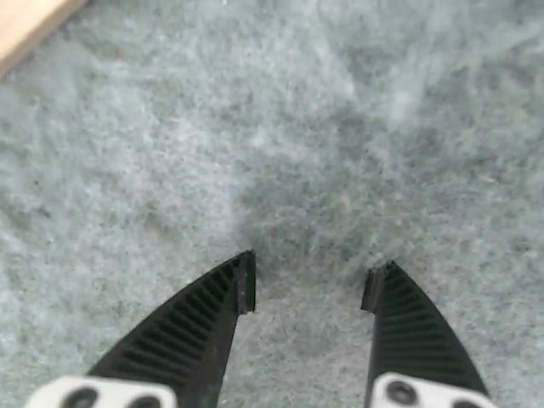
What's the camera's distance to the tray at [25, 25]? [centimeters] 9.2 cm
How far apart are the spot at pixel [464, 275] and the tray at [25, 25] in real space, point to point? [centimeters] 13.8 cm
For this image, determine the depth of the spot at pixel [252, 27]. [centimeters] 9.5 cm
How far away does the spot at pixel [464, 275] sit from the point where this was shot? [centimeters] 12.0 cm
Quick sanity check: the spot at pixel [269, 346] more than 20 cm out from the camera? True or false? false
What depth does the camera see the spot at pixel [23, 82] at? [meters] 0.099 m
